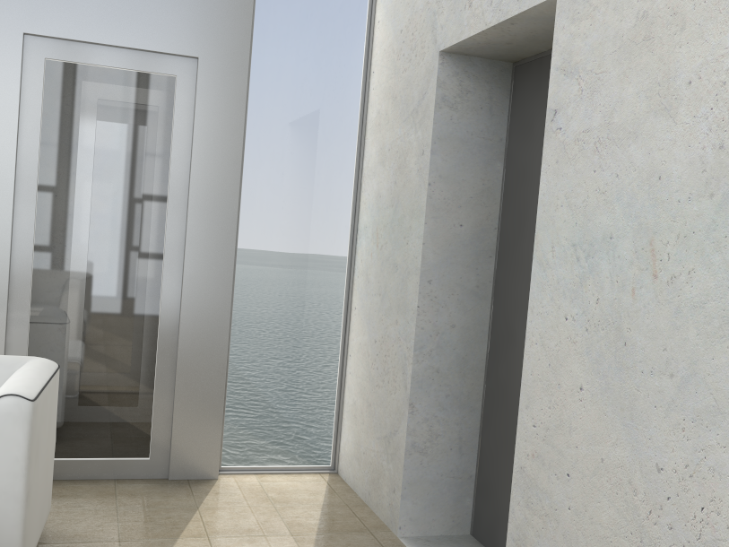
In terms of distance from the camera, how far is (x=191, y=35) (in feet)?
12.6

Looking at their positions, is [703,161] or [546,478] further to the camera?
[546,478]

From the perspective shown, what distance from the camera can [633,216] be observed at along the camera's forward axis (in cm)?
211

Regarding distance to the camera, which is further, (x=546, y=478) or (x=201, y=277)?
(x=201, y=277)

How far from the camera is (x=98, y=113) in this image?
375cm

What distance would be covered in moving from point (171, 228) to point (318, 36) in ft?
4.17

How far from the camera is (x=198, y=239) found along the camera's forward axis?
391cm

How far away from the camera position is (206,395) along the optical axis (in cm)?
398

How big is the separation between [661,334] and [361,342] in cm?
223

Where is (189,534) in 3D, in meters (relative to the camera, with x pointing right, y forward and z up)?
(-0.73, 3.28, -1.09)

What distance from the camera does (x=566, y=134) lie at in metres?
2.44

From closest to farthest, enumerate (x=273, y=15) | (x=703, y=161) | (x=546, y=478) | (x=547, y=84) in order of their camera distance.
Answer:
(x=703, y=161), (x=546, y=478), (x=547, y=84), (x=273, y=15)

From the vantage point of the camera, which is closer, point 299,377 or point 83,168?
point 83,168

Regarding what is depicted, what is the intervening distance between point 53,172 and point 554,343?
2.51 metres

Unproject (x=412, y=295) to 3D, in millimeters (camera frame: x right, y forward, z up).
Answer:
(211, 3486, -96)

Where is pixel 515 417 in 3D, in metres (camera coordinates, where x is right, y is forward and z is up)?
(0.62, 3.29, -0.59)

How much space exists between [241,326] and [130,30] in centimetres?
156

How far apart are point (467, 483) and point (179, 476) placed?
1446 mm

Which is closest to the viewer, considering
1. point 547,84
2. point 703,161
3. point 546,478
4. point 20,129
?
point 703,161

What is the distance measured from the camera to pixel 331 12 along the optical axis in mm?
4168

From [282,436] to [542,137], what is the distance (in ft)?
6.87

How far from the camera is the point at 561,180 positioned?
2443mm

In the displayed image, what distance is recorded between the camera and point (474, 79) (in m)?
3.44
